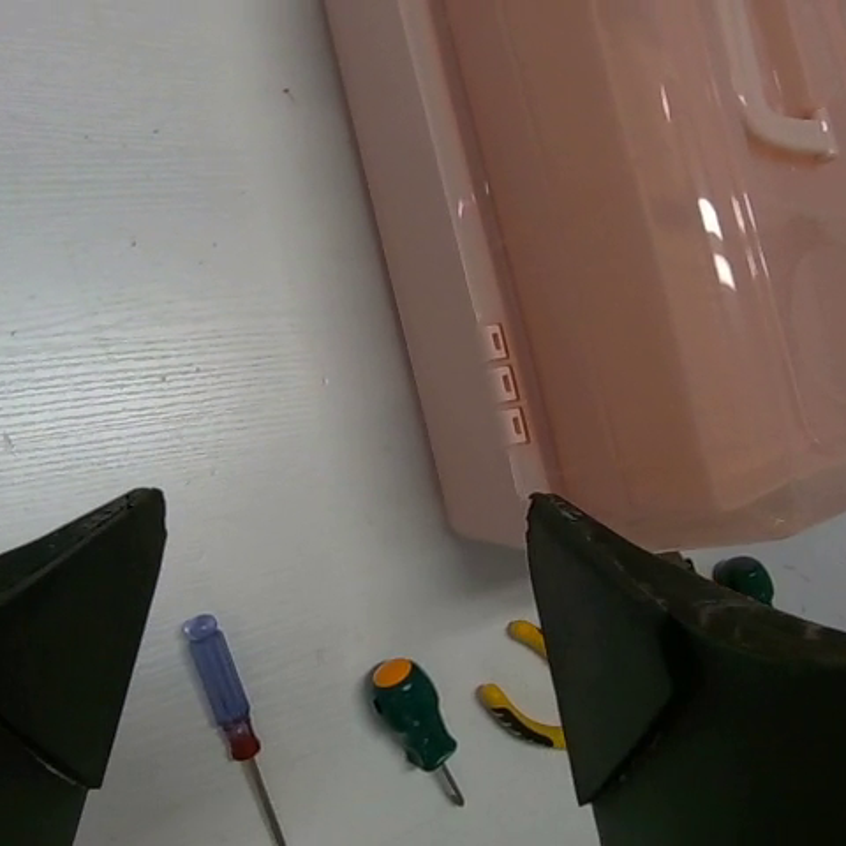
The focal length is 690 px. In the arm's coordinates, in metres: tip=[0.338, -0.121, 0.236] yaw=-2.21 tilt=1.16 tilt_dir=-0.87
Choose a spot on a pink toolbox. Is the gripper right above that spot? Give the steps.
Pink toolbox: at (660, 219)
Where the gripper would land: (150, 548)
Error right in the picture ≈ 0.135 m
Error up in the picture ≈ 0.114 m
Picture right, in the arm's axes = (cos(yaw), sin(yaw)) = (cos(-2.21), sin(-2.21)) = (-0.597, -0.803)
Picture up, in the arm's axes = (-sin(yaw), cos(yaw)) = (0.803, -0.597)
Move = error right × picture right + error up × picture up = 0.135 × (-0.597, -0.803) + 0.114 × (0.803, -0.597) = (0.011, -0.176) m
Target = tip + move = (0.338, -0.121) + (0.011, -0.176) = (0.349, -0.297) m
Length of the move = √(0.011² + (-0.176)²) = 0.176 m
Lined up (within 0.02 m)? 0.176 ≥ 0.02, so no
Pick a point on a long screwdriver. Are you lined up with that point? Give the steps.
Long screwdriver: at (214, 661)
Where the gripper would land: (150, 548)
Error right in the picture ≈ 0.033 m
Error up in the picture ≈ -0.054 m
Picture right, in the arm's axes = (cos(yaw), sin(yaw)) = (cos(-2.21), sin(-2.21)) = (-0.597, -0.803)
Picture up, in the arm's axes = (-sin(yaw), cos(yaw)) = (0.803, -0.597)
Move = error right × picture right + error up × picture up = 0.033 × (-0.597, -0.803) + (-0.054) × (0.803, -0.597) = (-0.063, 0.006) m
Target = tip + move = (0.338, -0.121) + (-0.063, 0.006) = (0.275, -0.115) m
Length of the move = √((-0.063)² + 0.006²) = 0.063 m
Lined up (within 0.02 m)? 0.063 ≥ 0.02, so no
